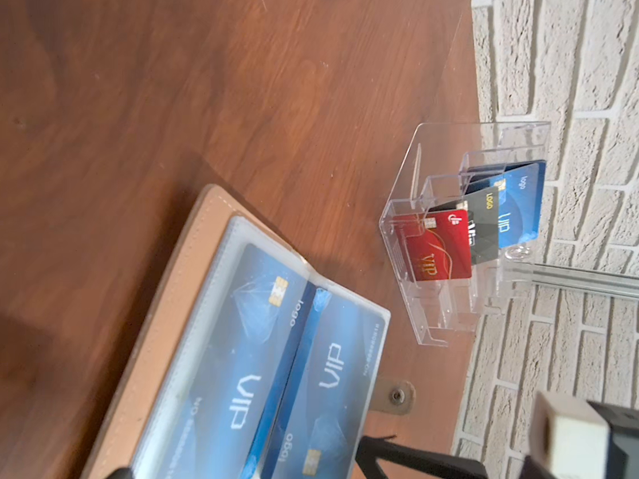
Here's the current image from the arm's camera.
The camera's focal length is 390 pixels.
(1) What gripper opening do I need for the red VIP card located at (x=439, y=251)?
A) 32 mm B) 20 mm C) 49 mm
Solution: C) 49 mm
